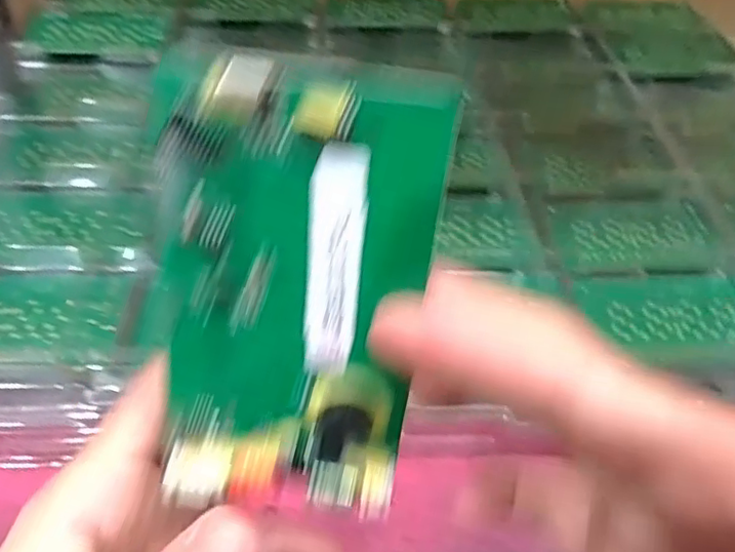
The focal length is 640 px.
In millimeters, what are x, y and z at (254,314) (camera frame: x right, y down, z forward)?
(-26, 9, 146)

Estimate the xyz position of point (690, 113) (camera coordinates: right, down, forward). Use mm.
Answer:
(240, -121, 476)

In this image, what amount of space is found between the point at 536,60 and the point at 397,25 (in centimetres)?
12.2

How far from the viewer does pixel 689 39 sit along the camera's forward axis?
0.55m

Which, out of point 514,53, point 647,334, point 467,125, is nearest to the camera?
point 647,334

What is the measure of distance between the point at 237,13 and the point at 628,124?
329mm

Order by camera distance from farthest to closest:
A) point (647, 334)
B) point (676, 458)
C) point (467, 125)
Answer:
1. point (467, 125)
2. point (647, 334)
3. point (676, 458)

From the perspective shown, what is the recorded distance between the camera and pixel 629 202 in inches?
16.45

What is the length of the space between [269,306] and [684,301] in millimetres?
291

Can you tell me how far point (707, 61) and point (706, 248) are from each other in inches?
9.14

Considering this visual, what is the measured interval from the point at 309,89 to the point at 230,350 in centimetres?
6.3

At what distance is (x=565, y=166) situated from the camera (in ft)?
1.46

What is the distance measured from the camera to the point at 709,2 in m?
2.46

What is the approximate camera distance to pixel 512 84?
0.51m

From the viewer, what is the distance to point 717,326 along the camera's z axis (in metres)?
0.35

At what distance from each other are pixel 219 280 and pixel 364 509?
7.0cm

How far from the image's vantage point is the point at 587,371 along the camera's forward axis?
0.13 metres

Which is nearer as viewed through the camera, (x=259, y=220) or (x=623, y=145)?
(x=259, y=220)

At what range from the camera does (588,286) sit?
0.36 m

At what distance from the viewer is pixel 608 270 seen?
37.1 cm

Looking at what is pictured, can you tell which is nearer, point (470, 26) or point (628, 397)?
point (628, 397)

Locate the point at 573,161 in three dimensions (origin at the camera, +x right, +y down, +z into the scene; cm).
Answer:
(14.5, -8.0, 44.9)

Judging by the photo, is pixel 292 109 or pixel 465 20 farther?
pixel 465 20
